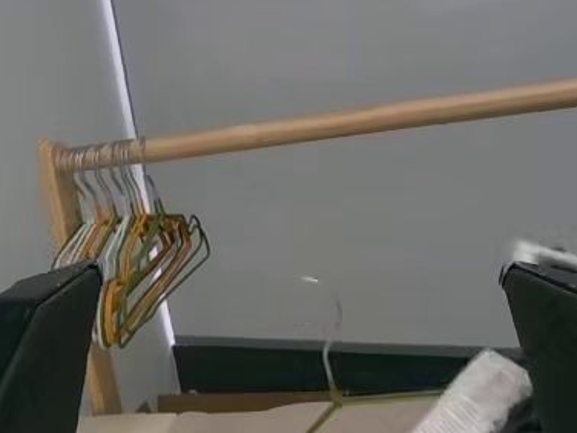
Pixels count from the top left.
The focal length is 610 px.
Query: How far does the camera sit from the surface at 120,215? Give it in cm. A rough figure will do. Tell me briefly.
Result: The z-distance from the camera to the surface at 120,215 is 70 cm.
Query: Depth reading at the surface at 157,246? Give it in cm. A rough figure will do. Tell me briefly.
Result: From where the picture was taken, the surface at 157,246 is about 73 cm away.
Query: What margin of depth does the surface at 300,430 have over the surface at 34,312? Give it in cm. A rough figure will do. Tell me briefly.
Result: In this image, the surface at 300,430 is behind the surface at 34,312 by roughly 56 cm.
